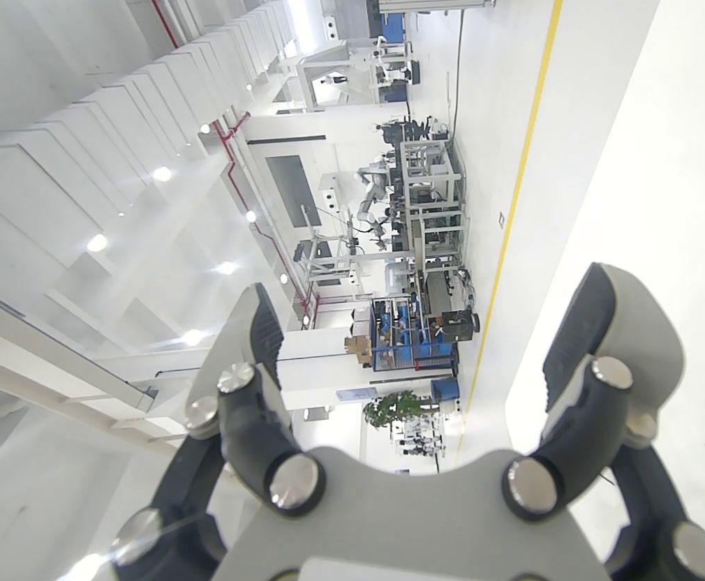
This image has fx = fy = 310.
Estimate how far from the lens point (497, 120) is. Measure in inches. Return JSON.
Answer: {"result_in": 89.8}
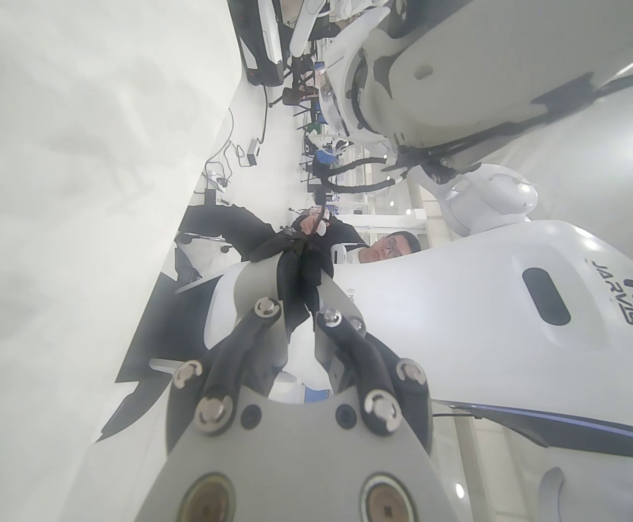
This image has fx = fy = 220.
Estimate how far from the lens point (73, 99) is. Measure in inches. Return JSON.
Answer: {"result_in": 7.6}
